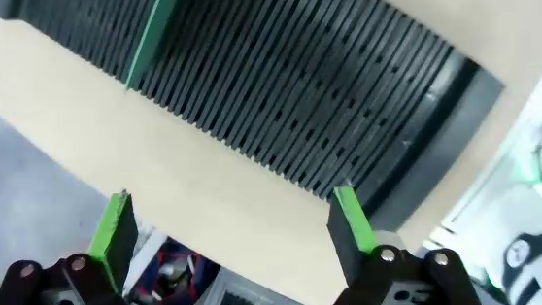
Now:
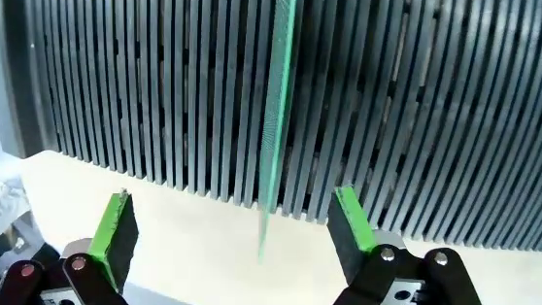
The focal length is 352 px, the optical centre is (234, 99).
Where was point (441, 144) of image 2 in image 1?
[262, 85]
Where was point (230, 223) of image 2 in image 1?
[123, 107]
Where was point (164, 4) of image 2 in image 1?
out of view
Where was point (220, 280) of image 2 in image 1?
[103, 155]
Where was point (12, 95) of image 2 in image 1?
out of view
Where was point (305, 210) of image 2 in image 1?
[171, 106]
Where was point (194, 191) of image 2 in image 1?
[107, 74]
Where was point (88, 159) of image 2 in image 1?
[47, 35]
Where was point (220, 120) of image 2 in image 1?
[137, 29]
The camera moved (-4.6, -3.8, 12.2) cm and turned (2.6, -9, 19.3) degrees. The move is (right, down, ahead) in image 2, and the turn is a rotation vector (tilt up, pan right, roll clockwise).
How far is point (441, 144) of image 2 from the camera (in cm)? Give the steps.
In image 1: (262, 85)
Lens distortion: too large to triangulate
Depth: about 16.7 cm
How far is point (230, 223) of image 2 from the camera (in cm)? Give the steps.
In image 1: (123, 107)
Lens distortion: too large to triangulate
Depth: about 24.8 cm
